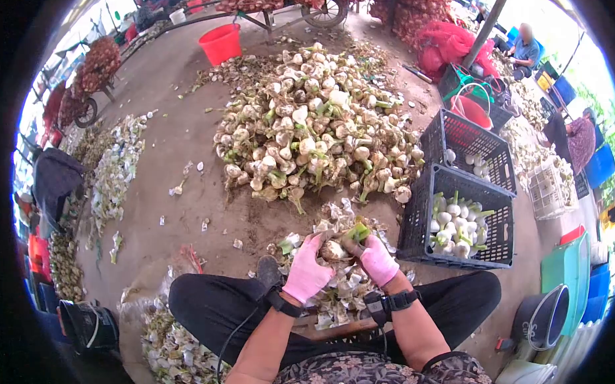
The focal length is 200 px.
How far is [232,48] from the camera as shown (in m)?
1.064

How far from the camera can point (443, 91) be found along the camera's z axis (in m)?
0.960

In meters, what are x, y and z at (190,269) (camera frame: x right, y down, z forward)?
(-0.471, 0.306, 0.671)

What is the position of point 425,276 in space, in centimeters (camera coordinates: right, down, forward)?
(45.1, 33.3, 64.3)

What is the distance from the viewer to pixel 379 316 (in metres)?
0.325

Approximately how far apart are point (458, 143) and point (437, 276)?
2.071 ft

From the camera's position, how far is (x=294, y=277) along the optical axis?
336 mm

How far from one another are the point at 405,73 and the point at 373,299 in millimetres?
1348

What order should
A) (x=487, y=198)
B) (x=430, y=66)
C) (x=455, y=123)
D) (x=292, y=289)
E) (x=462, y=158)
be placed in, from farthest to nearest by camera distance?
(x=430, y=66), (x=462, y=158), (x=455, y=123), (x=487, y=198), (x=292, y=289)

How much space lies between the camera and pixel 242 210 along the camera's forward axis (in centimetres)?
77.5

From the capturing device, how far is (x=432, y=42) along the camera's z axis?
0.936 m

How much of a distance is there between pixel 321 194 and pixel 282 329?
547mm

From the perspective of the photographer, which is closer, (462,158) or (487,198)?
(487,198)

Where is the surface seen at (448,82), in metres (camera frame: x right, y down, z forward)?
(0.856, -0.685, 0.898)

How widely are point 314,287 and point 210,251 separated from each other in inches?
22.40

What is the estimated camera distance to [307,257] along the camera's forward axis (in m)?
0.347

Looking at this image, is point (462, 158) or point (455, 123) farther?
point (462, 158)

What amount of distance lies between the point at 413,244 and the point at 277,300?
476 mm

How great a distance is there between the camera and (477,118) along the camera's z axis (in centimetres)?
71.6

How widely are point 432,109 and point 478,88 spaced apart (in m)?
0.326

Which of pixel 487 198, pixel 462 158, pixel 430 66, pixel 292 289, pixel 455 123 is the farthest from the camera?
pixel 430 66

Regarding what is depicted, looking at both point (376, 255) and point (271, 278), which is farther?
point (271, 278)

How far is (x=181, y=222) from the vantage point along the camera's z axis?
30.30 inches
